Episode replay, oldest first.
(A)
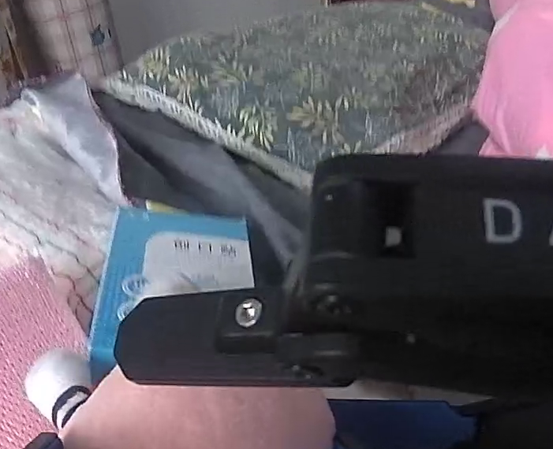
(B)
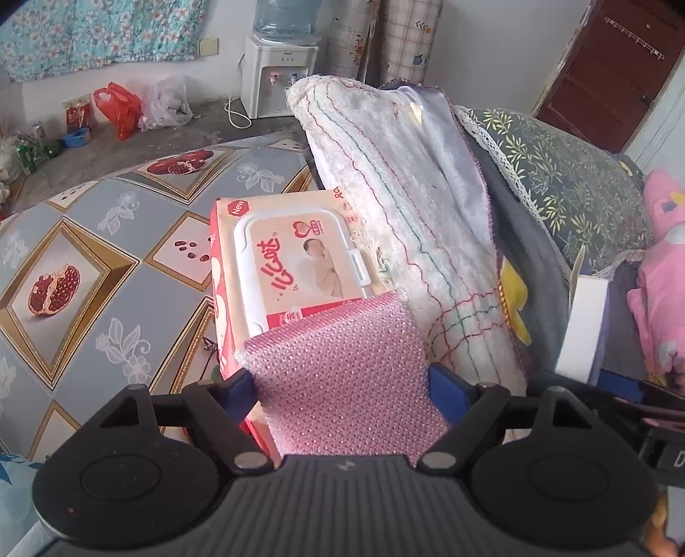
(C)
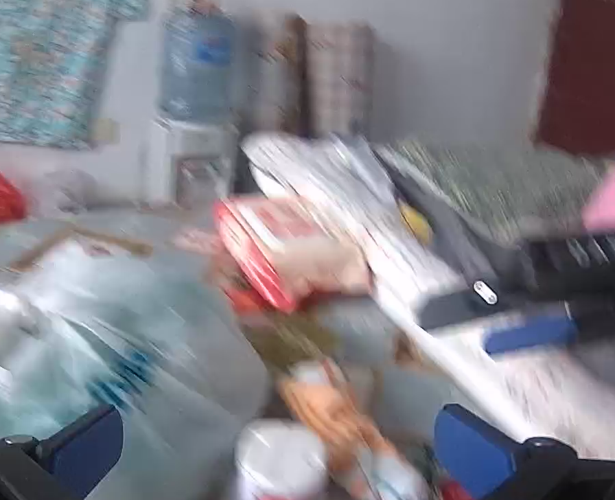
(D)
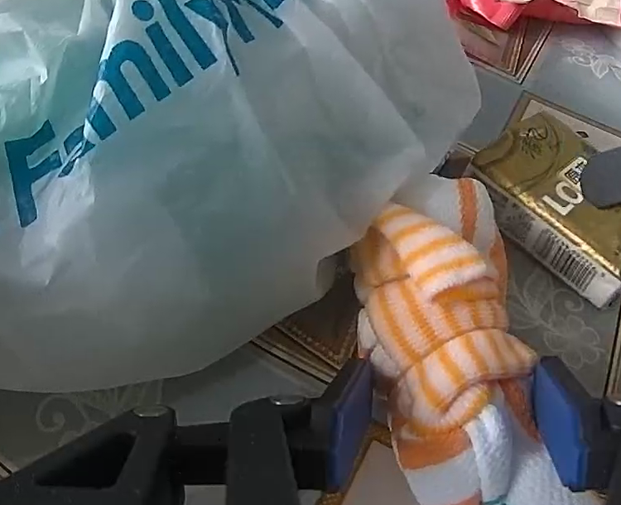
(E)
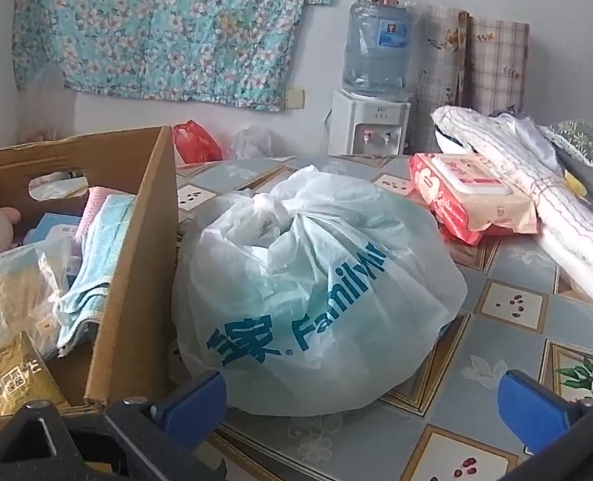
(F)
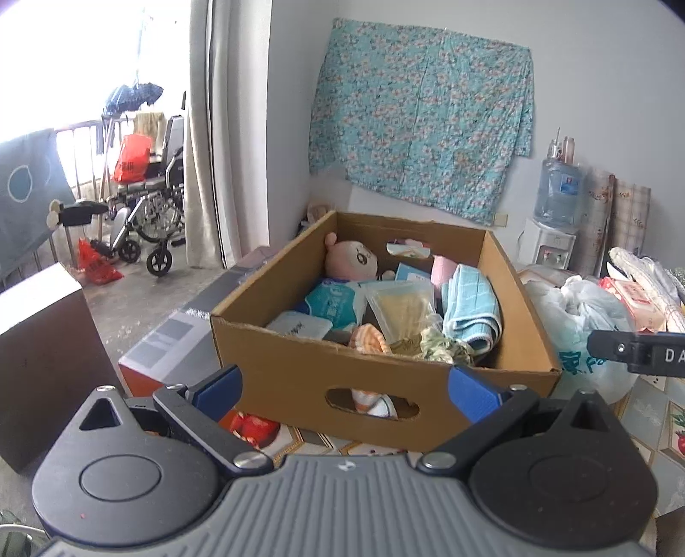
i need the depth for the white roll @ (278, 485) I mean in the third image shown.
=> around 236 millimeters
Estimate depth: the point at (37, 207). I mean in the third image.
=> around 1620 millimeters
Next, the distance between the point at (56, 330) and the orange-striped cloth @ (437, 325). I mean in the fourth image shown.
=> around 85 millimeters
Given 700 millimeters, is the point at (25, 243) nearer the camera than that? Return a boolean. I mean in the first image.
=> true
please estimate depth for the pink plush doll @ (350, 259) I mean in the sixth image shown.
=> around 505 millimeters
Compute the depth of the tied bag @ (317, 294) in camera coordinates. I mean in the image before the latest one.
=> around 269 millimeters
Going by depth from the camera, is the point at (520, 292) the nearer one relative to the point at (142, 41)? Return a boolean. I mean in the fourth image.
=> false
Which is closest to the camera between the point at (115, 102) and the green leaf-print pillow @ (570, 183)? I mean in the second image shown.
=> the green leaf-print pillow @ (570, 183)
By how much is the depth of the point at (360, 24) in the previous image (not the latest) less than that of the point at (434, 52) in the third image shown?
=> 605 millimeters
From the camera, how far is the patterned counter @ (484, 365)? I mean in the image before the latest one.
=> around 322 millimeters
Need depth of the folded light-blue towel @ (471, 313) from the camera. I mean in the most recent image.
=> around 383 millimeters
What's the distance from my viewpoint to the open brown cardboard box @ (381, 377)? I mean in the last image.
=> around 236 millimeters
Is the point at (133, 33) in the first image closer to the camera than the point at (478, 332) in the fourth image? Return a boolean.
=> false
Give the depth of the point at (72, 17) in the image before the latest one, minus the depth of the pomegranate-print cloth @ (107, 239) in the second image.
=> 1292 millimeters
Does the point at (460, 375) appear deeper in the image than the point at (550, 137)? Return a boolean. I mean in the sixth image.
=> false
